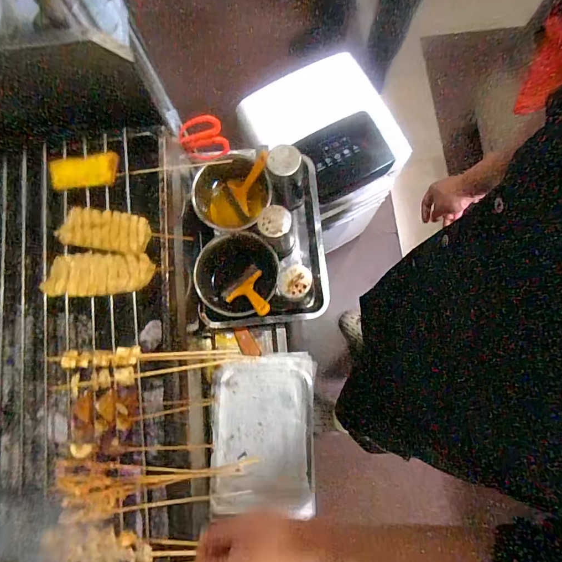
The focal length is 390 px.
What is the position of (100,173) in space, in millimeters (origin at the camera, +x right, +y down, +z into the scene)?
(-300, -179, 651)

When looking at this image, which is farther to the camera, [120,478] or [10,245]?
[10,245]

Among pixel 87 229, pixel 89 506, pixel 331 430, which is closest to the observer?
pixel 89 506

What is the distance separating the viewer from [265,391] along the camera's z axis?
2.510 feet

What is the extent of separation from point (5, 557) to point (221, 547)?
33.2cm

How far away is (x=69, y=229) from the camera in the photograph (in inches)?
24.86

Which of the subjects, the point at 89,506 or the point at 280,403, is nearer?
the point at 89,506

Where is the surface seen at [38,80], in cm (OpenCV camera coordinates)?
(-37.3, -30.9, 60.3)

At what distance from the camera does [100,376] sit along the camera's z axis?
1.949 feet

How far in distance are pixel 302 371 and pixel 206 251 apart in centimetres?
29.9

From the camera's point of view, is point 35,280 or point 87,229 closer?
point 87,229

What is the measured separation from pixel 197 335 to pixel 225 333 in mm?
59

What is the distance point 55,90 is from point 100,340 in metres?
0.42

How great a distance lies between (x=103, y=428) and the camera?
57.5cm

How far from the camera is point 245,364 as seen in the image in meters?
0.77

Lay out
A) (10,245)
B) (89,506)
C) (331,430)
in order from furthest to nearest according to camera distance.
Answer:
1. (331,430)
2. (10,245)
3. (89,506)

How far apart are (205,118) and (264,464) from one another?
682 millimetres

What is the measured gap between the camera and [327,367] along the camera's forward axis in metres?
1.49

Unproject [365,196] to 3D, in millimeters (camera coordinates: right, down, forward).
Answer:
(237, -236, 1079)

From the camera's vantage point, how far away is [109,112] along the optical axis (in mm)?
668

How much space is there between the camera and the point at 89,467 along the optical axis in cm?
57.2

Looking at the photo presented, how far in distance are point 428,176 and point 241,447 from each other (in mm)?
1550

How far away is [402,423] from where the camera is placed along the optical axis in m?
0.70
